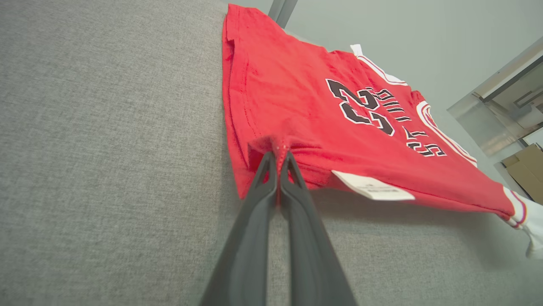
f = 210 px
1. How far apart are the spot at (391, 221) and the spot at (342, 77) in real space, point to point?
approx. 223 mm
2. dist the spot at (406, 260) to the spot at (334, 207)?
approx. 88 mm
3. Estimate, in the real 3D scene, the distance from the spot at (353, 141) to the spot at (391, 213).
approx. 81 mm
4. What distance is the spot at (406, 260) from the camera at?
approx. 184 mm
5. State how much farther from the camera the spot at (334, 207) is than the spot at (121, 211).
approx. 61 mm
6. Is the spot at (342, 77) further back in the scene than the spot at (391, 213)? True or false?
true
7. What's the camera's distance to the spot at (391, 221)?
approx. 197 mm
8. So how far away from us is the spot at (353, 141) in this picture?
approx. 214 mm
